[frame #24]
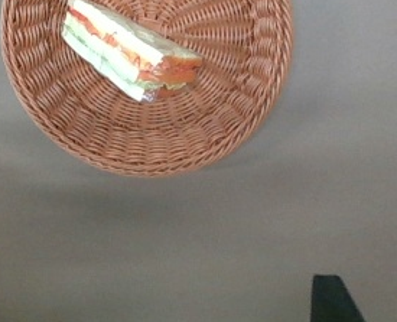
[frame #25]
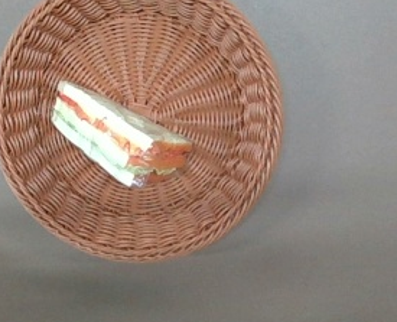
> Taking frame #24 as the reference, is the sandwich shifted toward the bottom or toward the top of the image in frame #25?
Toward the bottom.
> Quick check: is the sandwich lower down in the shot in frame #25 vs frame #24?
Yes.
